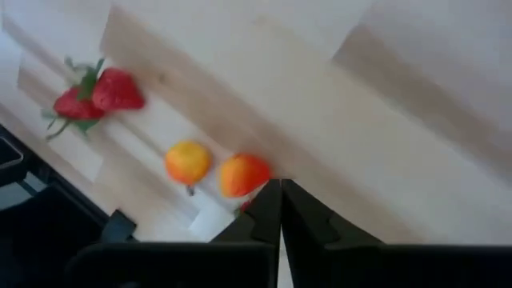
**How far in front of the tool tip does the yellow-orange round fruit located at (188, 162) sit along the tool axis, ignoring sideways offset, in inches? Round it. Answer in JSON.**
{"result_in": 3}

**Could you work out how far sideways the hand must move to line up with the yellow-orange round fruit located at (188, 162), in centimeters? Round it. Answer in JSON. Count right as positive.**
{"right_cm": -6}

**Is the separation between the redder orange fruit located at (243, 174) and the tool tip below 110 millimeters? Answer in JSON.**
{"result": true}

